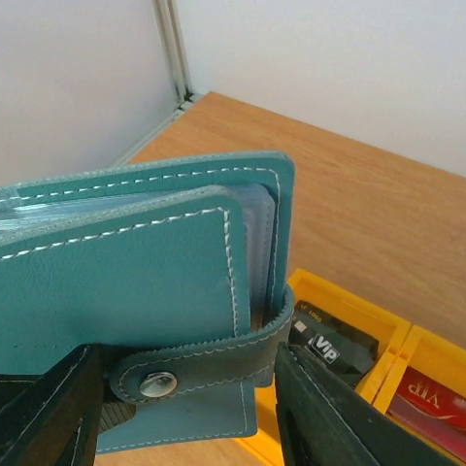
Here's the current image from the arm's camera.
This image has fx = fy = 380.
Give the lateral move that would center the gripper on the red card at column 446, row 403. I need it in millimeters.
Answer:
250 mm right
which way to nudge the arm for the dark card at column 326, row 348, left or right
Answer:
right
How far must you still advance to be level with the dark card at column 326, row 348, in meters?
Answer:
roughly 0.233 m
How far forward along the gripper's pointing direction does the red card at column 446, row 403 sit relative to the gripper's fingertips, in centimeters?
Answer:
roughly 18.8 cm
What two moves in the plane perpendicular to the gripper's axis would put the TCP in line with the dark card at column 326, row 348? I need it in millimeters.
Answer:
144 mm right and 211 mm down
